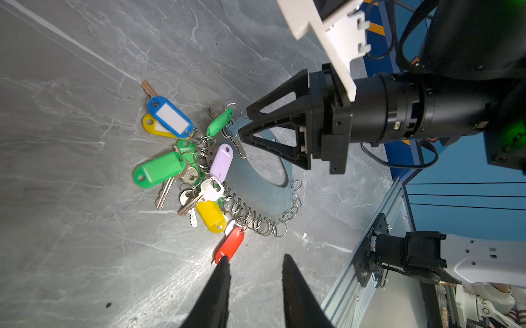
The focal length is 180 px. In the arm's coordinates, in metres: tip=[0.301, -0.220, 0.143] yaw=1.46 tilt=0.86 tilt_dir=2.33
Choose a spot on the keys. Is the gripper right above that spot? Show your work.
Keys: at (208, 188)
Where the gripper would land: (180, 228)
Gap right in the image ≈ 0.023 m
Gap up in the image ≈ 0.039 m
Image right, in the arm's axes = (cos(yaw), sin(yaw)) = (cos(1.46), sin(1.46)) = (0.111, 0.994)
Image up, in the arm's axes = (-sin(yaw), cos(yaw)) = (-0.994, 0.111)
Move = gap right × image right + gap up × image up = 0.023 × (0.111, 0.994) + 0.039 × (-0.994, 0.111) = (-0.036, 0.027) m
Goal = tip + move = (0.301, -0.220) + (-0.036, 0.027) = (0.265, -0.193) m
Length of the move = √((-0.036)² + 0.027²) = 0.045 m
Lined up (within 0.02 m)? 0.045 ≥ 0.02, so no
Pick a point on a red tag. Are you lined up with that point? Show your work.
Red tag: at (230, 244)
Where the gripper would land: (180, 228)
Gap right in the image ≈ 0.060 m
Gap up in the image ≈ -0.025 m
Image right, in the arm's axes = (cos(yaw), sin(yaw)) = (cos(1.46), sin(1.46)) = (0.111, 0.994)
Image up, in the arm's axes = (-sin(yaw), cos(yaw)) = (-0.994, 0.111)
Move = gap right × image right + gap up × image up = 0.060 × (0.111, 0.994) + (-0.025) × (-0.994, 0.111) = (0.032, 0.057) m
Goal = tip + move = (0.301, -0.220) + (0.032, 0.057) = (0.333, -0.163) m
Length of the move = √(0.032² + 0.057²) = 0.065 m
Lined up (within 0.02 m)? 0.065 ≥ 0.02, so no
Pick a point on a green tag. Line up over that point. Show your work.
Green tag: at (158, 169)
Where the gripper would land: (180, 228)
Gap right in the image ≈ -0.026 m
Gap up in the image ≈ 0.055 m
Image right, in the arm's axes = (cos(yaw), sin(yaw)) = (cos(1.46), sin(1.46)) = (0.111, 0.994)
Image up, in the arm's axes = (-sin(yaw), cos(yaw)) = (-0.994, 0.111)
Move = gap right × image right + gap up × image up = -0.026 × (0.111, 0.994) + 0.055 × (-0.994, 0.111) = (-0.058, -0.020) m
Goal = tip + move = (0.301, -0.220) + (-0.058, -0.020) = (0.243, -0.240) m
Length of the move = √((-0.058)² + (-0.020)²) = 0.061 m
Lined up to begin with (within 0.02 m)? 0.061 ≥ 0.02, so no
